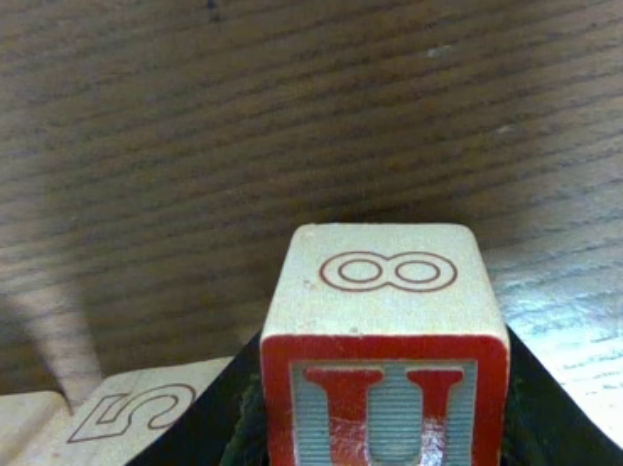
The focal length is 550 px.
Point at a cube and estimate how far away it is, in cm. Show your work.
Position in the image: (382, 336)
Edges: (260, 345), (509, 345)
Size in pixels = 509 - 260 = 249 px
Real size ≈ 3.0 cm
Distance = focal length * real size / size in pixels = 550 * 3.0 / 249 = 6.6 cm
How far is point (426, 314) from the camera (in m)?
0.069
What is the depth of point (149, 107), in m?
0.096
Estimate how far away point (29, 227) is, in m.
0.102
